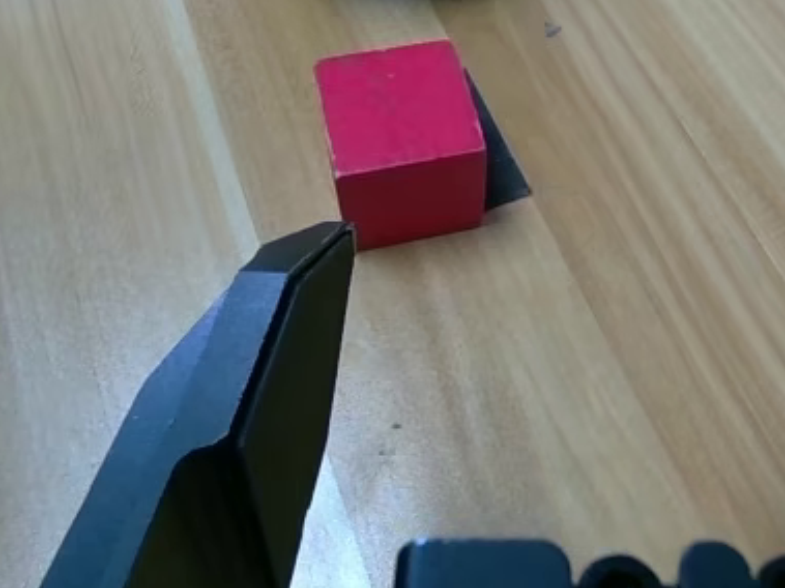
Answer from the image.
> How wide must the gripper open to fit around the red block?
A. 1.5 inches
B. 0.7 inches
A
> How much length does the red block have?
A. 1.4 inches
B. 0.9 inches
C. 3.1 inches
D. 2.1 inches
D
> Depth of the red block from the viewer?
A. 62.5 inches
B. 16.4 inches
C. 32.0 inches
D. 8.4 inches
D
